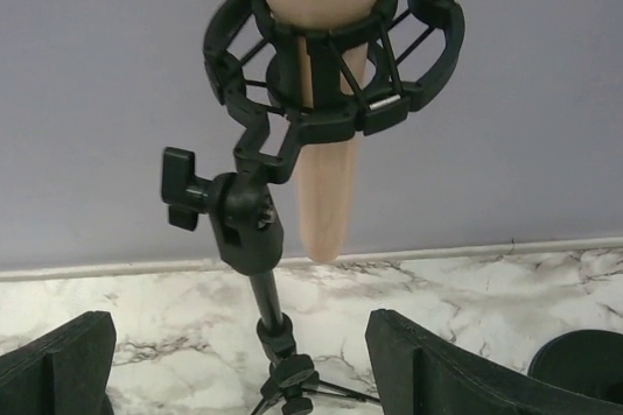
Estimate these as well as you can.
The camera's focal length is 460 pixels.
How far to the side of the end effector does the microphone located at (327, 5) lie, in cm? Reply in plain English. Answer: The TCP must translate sideways to align with the microphone located at (327, 5), by 2.8 centimetres right.
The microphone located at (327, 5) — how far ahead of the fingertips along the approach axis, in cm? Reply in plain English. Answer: The gripper's remaining advance to be level with the microphone located at (327, 5) is 7.3 centimetres.
